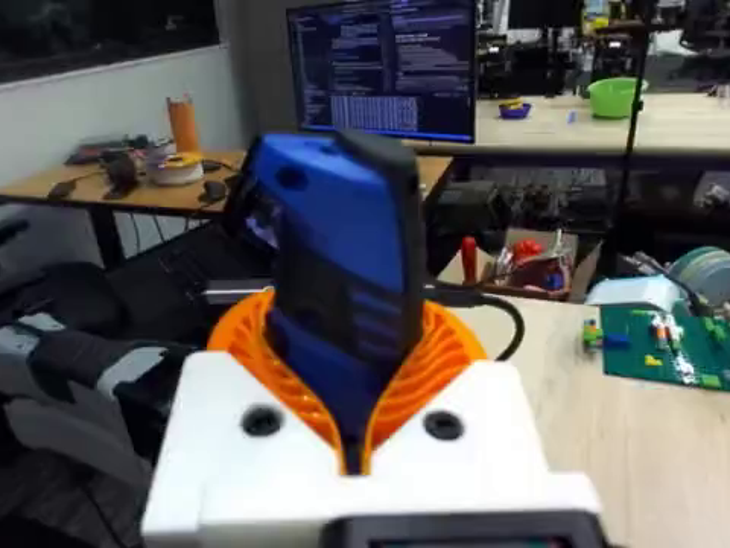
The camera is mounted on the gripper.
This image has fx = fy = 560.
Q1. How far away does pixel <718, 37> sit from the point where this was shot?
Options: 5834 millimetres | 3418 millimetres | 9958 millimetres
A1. 5834 millimetres

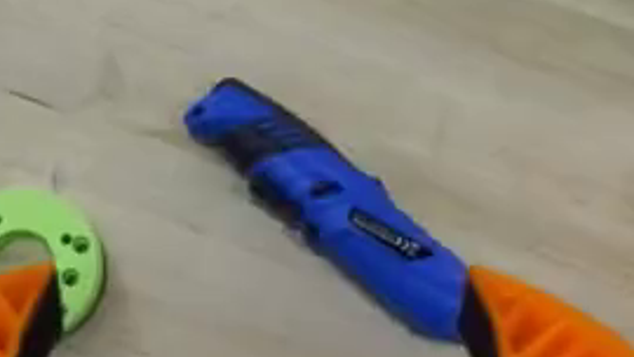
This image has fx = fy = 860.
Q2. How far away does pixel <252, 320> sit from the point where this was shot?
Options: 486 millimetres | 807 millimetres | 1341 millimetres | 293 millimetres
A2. 486 millimetres

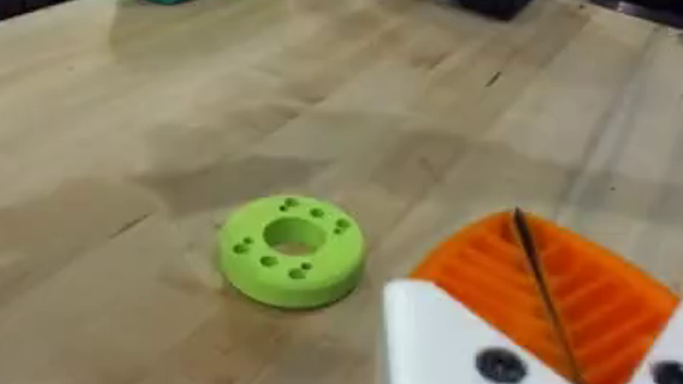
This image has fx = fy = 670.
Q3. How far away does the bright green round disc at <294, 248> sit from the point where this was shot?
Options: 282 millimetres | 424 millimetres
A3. 424 millimetres

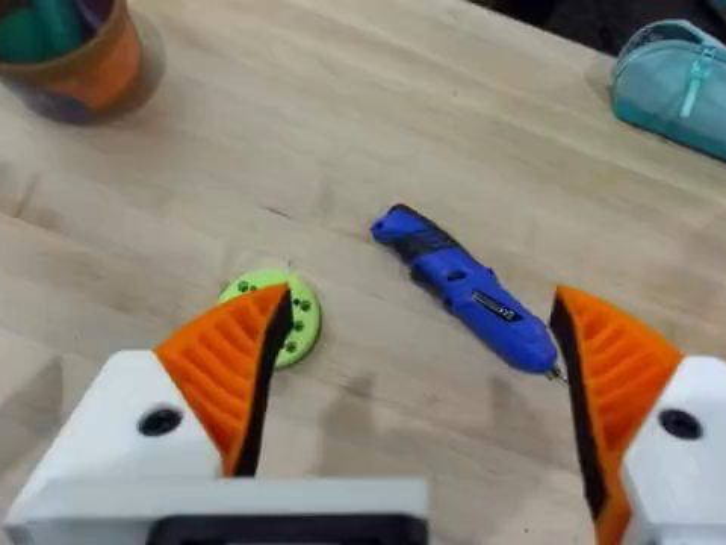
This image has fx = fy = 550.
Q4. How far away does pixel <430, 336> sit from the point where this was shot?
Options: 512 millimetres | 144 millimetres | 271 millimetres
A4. 512 millimetres

